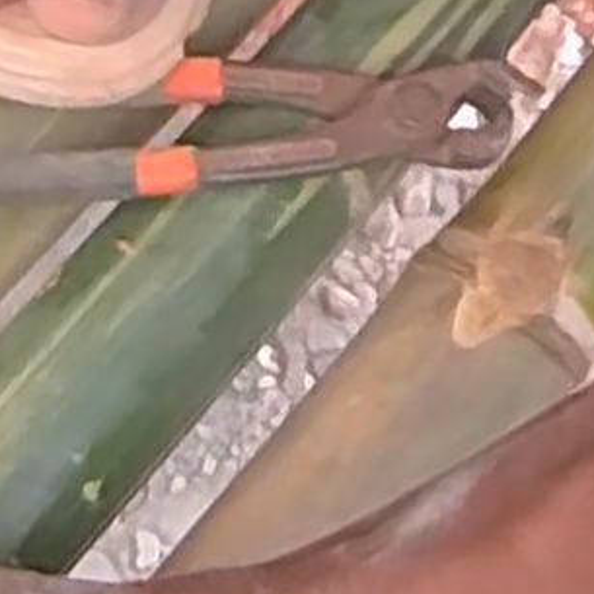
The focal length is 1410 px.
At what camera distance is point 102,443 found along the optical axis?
380 mm

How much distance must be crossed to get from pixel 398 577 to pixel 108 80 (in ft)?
0.516

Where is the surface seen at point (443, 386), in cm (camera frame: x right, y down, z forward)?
(4.0, 2.4, 40.3)

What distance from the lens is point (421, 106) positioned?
0.394 metres

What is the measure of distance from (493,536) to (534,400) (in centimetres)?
15.2

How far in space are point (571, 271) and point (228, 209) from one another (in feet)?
0.325

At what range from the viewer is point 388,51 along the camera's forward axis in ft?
1.357

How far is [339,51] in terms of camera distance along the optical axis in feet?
1.355

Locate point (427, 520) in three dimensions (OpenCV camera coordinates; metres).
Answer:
(0.025, 0.043, 0.281)

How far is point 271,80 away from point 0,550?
5.91 inches

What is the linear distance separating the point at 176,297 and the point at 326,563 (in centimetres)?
11.7

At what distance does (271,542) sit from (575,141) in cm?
14.8

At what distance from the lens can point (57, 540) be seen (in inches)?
14.86

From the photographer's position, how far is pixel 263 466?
40.3cm

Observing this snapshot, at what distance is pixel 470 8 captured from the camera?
41.8 centimetres

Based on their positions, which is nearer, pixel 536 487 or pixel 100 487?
pixel 536 487

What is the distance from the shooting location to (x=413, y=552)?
0.908 ft

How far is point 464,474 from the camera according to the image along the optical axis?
28.3cm

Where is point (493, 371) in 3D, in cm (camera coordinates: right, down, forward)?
(5.4, 2.0, 40.4)
